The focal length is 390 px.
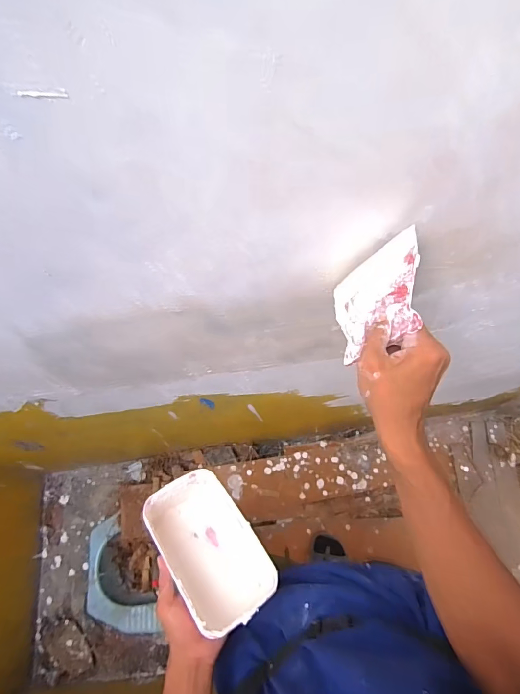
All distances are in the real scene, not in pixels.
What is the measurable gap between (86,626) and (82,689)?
156 millimetres

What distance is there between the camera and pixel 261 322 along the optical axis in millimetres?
561

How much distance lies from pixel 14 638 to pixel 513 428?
1.703 meters

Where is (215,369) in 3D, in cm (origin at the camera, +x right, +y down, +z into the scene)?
(-7.9, 4.0, 68.8)

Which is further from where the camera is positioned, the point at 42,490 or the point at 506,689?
the point at 42,490

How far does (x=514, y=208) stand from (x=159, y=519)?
58.1cm

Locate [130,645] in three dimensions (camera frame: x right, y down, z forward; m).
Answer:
(-0.391, 0.904, 1.180)

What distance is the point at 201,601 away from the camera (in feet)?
1.684

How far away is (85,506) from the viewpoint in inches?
53.12

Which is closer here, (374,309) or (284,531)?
(374,309)

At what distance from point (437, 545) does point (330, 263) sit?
0.296 m

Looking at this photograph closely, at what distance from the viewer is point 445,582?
33.2 cm

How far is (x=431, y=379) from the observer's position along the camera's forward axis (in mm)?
333

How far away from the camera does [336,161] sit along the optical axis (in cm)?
32.1

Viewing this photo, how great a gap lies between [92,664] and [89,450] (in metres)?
0.629

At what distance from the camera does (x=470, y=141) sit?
0.312 metres

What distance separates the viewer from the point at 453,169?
33.7 cm

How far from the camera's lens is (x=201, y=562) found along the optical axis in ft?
1.792

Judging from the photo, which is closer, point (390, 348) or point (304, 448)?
point (390, 348)

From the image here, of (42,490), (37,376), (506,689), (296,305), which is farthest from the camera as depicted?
(42,490)

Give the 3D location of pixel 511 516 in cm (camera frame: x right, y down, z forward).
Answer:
(79.6, 53.5, 123.3)

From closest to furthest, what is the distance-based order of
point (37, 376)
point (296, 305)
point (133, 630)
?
point (296, 305) < point (37, 376) < point (133, 630)

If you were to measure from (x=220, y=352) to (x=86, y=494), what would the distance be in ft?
3.399
